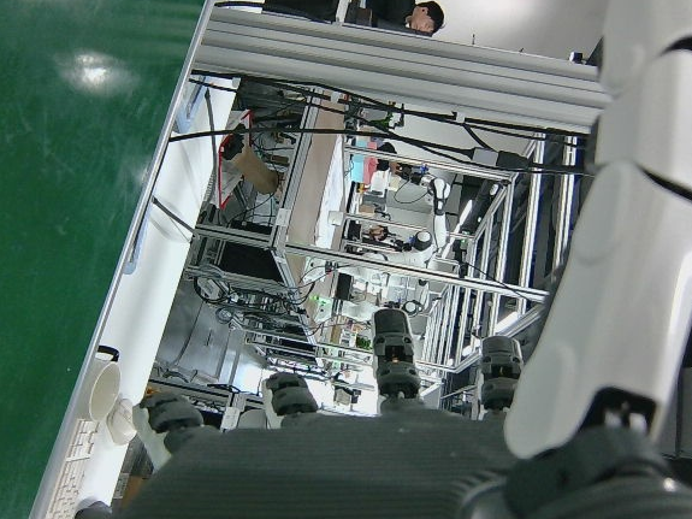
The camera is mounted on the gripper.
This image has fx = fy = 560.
> Depth estimate for the surface at 311,429, please.
around 10.1 cm
> Is it the case that the surface at 646,505 is closer to the camera than the surface at 308,55?
yes
> What's the depth to the surface at 17,265?
around 24.6 cm
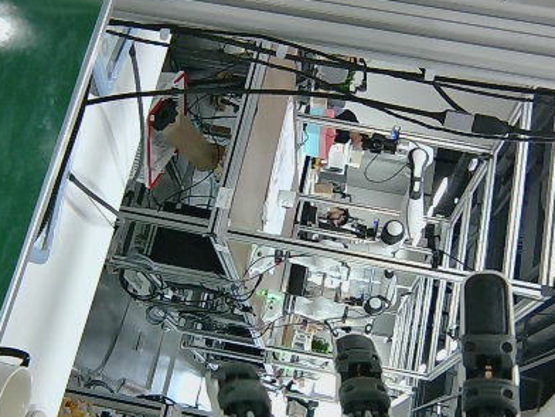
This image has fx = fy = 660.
> Depth estimate for the surface at 122,121, please.
around 121.3 cm
> Is it the case that the surface at 104,234 is closer to the camera than the surface at 6,271?
no
> What's the depth to the surface at 486,416?
around 22.7 cm
